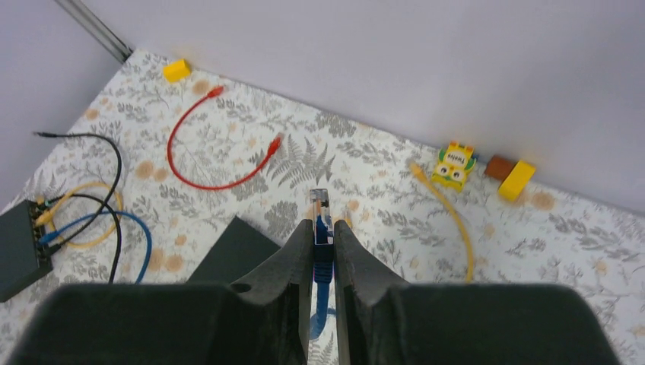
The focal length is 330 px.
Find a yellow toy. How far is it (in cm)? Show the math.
Location: (455, 163)
Opposite edges: (446, 186), (462, 145)
Size in pixels = sqrt((462 - 446)**2 + (186 - 145)**2) = 44 px
True size ~ 7.0 cm
Distance from the camera = focal length * true size / size in pixels = 330 * 7.0 / 44 = 52.5 cm
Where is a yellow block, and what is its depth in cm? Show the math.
Location: (516, 182)
Opposite edges: (504, 197), (528, 163)
Size in pixels = sqrt((528 - 504)**2 + (197 - 163)**2) = 42 px
True size ~ 5.8 cm
Distance from the camera = focal length * true size / size in pixels = 330 * 5.8 / 42 = 45.6 cm
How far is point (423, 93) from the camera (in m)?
0.436
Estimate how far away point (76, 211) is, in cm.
62.0
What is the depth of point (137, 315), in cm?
3.2
